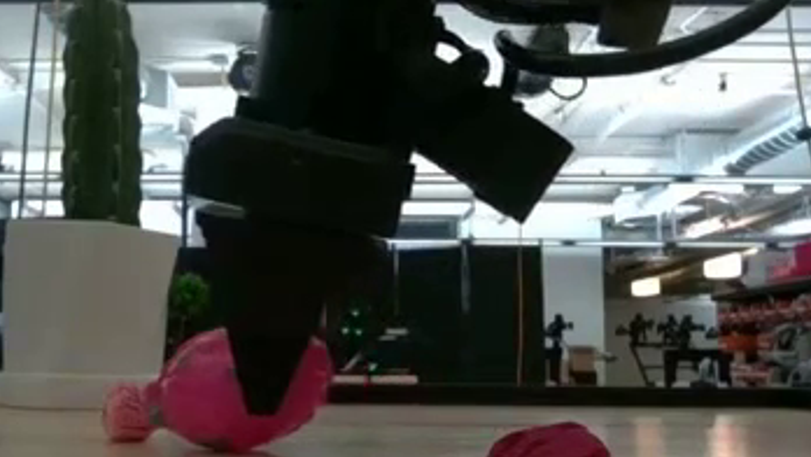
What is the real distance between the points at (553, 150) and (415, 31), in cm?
5.9
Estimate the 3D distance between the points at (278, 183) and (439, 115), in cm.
8.2
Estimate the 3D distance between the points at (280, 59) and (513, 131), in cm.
7.9
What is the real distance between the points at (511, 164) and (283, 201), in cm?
9.7
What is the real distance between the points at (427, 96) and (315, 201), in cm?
8.0
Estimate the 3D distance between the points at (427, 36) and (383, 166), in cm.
8.7
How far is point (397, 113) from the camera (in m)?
0.244
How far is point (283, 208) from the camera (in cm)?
18.7
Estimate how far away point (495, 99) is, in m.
0.246
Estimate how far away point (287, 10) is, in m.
0.247
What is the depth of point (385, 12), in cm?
24.2
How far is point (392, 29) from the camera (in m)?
0.245
